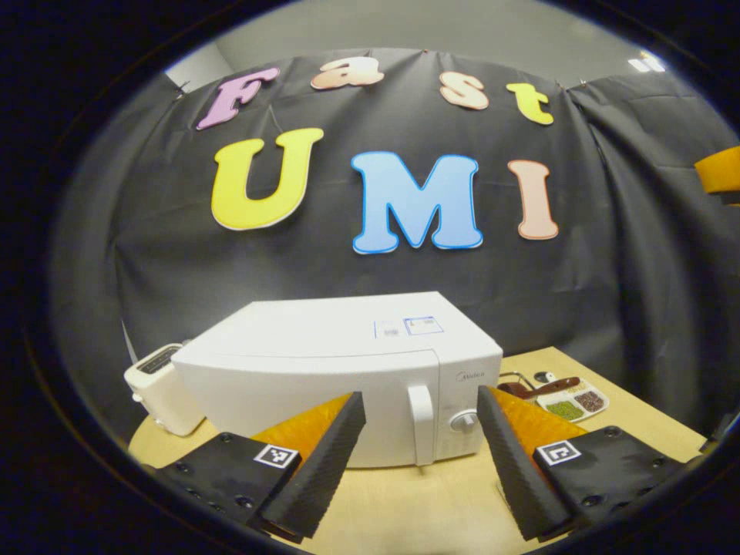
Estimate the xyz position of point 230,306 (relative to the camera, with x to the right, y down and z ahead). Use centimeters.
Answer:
(-38.5, 8.4, 59.4)

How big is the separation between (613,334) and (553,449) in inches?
36.86

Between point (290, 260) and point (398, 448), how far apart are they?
520 millimetres

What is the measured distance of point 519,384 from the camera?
33.1cm

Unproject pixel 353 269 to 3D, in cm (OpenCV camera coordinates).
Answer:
(-4.3, -2.3, 62.3)

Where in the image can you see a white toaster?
[156, 389]

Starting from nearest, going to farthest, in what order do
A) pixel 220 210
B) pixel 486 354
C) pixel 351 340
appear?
pixel 486 354 → pixel 351 340 → pixel 220 210

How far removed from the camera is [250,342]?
0.956ft

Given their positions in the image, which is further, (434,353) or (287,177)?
(287,177)

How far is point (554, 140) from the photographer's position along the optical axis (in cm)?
59.7

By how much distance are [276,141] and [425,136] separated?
0.434 meters

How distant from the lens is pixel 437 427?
0.829ft

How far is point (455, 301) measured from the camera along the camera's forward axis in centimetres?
63.5

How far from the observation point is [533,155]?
0.608 m

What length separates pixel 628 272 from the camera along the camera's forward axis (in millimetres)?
482

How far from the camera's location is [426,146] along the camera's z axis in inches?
23.77

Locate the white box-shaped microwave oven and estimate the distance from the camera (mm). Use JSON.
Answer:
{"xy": [341, 370], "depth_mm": 226}

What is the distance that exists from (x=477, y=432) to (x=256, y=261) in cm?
62.4
